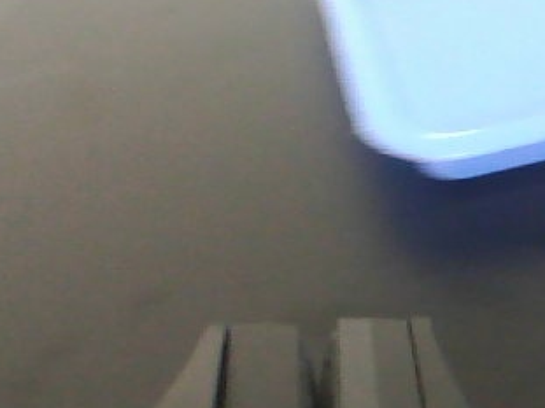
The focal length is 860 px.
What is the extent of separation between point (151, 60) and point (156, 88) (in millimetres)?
31

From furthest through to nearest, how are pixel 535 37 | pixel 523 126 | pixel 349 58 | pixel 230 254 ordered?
pixel 535 37 → pixel 349 58 → pixel 230 254 → pixel 523 126

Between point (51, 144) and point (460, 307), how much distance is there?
0.733 ft

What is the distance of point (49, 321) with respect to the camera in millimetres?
323

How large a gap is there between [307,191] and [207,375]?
24.6 cm

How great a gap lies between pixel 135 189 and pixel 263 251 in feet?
0.255

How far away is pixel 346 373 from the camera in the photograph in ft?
0.325

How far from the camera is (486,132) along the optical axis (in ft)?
0.982

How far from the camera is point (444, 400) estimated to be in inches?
3.74

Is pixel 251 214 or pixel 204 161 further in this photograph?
pixel 204 161

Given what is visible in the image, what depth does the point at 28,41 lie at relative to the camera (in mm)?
511

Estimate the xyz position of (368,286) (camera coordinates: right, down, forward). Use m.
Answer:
(0.034, 0.029, 0.298)

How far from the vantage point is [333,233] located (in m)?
0.323

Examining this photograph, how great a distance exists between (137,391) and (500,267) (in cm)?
12.8

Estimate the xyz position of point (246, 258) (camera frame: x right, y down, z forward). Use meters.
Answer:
(-0.009, 0.020, 0.324)

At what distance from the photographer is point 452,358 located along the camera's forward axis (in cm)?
26.8

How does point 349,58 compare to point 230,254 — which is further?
point 349,58

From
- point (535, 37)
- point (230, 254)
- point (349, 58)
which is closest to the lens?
point (230, 254)

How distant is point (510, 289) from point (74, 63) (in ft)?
0.946

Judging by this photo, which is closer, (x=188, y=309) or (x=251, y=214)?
(x=188, y=309)

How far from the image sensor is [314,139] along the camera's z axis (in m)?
0.370

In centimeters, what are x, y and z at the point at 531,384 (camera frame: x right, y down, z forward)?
(7.7, 5.3, 25.4)

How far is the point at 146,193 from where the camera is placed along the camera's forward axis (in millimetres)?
369
